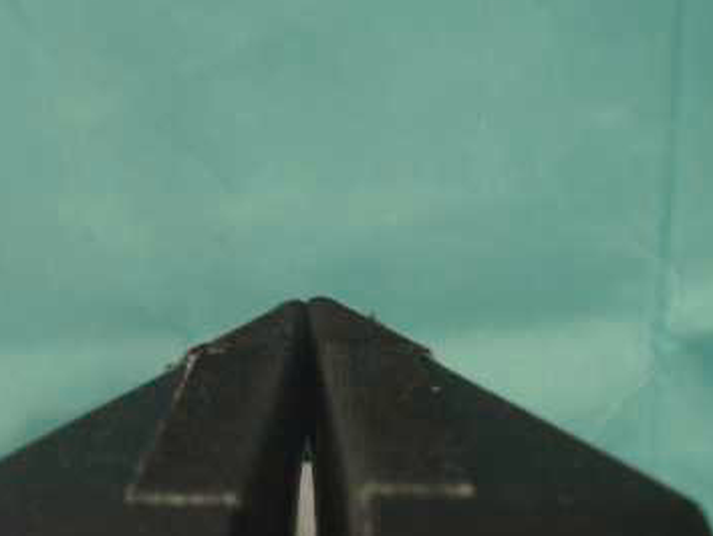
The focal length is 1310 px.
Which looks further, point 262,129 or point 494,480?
point 262,129

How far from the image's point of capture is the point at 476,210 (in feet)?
1.175

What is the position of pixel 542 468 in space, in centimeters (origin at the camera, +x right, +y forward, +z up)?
(1.3, 8.9, -1.4)

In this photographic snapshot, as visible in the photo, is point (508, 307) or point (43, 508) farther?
point (508, 307)

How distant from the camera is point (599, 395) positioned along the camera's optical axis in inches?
14.84

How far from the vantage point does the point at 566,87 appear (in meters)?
0.351

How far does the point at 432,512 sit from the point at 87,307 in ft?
0.930

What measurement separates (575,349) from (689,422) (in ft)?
0.137

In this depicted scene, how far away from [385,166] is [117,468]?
0.269 meters

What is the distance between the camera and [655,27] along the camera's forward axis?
13.73 inches

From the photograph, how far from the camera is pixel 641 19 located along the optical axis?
0.348 metres

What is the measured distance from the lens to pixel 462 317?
1.202 ft

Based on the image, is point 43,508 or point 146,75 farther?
point 146,75

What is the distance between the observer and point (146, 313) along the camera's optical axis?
357 mm

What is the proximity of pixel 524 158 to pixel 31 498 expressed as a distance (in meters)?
0.284

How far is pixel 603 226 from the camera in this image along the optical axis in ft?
1.191

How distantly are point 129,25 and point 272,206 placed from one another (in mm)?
61

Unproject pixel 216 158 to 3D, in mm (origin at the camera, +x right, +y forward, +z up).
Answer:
(-37, 347, 29)

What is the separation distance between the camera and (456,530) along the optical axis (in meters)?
0.080

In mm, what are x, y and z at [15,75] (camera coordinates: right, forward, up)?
(-88, 336, 50)
